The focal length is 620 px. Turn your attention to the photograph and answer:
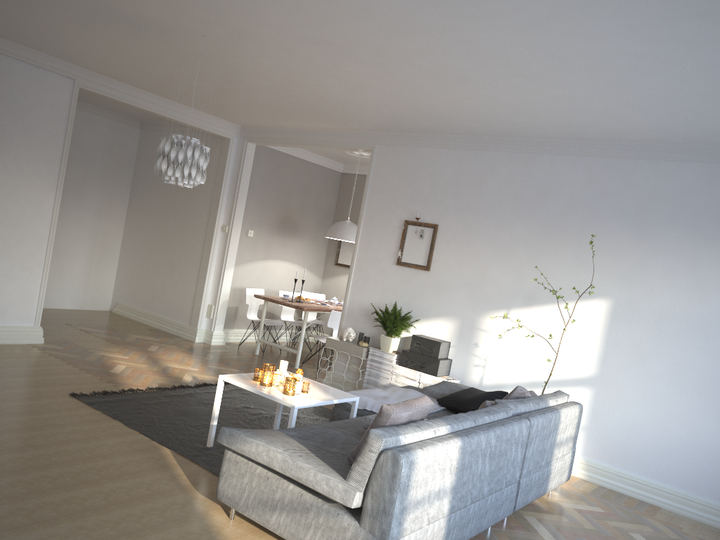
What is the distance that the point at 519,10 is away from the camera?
302 centimetres

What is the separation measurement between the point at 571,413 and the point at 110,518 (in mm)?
3087

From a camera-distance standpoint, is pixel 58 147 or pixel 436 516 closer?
pixel 436 516

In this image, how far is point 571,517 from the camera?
4207mm

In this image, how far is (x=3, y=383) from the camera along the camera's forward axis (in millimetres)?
4825

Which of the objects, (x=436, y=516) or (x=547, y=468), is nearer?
(x=436, y=516)

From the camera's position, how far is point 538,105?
4522mm

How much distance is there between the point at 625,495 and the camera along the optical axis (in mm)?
4918

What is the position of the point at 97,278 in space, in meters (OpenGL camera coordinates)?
(-3.74, 0.02, -8.88)

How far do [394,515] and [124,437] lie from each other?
90.3 inches

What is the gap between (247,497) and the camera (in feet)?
10.2

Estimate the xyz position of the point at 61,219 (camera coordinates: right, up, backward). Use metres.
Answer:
(-3.98, 0.81, -8.32)

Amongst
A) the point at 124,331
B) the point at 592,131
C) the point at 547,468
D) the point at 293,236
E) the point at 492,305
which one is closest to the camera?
the point at 547,468

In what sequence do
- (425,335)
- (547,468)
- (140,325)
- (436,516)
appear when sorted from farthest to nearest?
1. (140,325)
2. (425,335)
3. (547,468)
4. (436,516)

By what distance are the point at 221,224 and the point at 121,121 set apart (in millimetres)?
2317

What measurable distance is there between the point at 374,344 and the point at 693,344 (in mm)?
2963

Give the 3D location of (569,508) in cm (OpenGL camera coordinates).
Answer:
(147, -161, -439)

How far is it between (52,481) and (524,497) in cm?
276

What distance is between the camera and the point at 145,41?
4784mm

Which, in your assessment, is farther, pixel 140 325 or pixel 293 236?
pixel 293 236

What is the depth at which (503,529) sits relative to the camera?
149 inches

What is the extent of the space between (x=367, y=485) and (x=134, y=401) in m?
2.89

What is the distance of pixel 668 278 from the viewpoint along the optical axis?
491 centimetres
